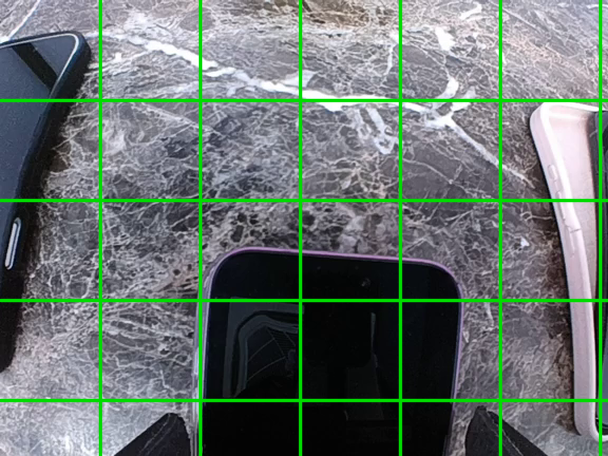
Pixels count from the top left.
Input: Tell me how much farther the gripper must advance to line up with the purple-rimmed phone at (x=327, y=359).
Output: 1.0 cm
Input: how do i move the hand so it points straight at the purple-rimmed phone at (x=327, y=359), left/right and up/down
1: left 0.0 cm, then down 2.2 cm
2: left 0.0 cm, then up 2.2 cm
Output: 2: left 0.0 cm, then up 2.2 cm
